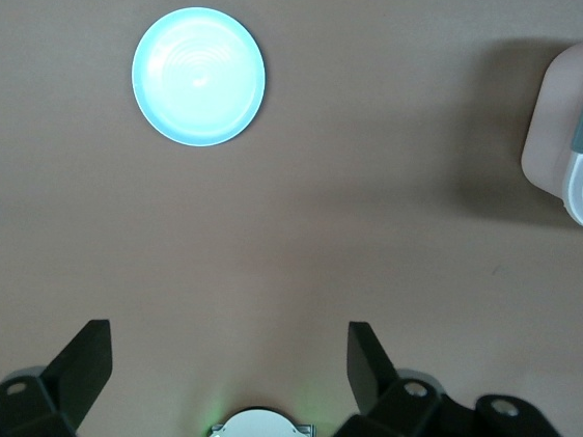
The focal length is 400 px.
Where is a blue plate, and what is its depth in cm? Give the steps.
Location: (196, 69)
Opposite edges: (150, 28), (246, 125)
Size in the image = √((246 - 150)² + (125 - 28)²) = 136 px
Physical size ≈ 18.3 cm
Distance from the camera = focal length × physical size / size in the image = 400 × 18.3 / 136 = 53.8 cm
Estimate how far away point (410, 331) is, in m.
0.660
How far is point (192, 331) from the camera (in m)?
0.681
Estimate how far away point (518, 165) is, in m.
0.578
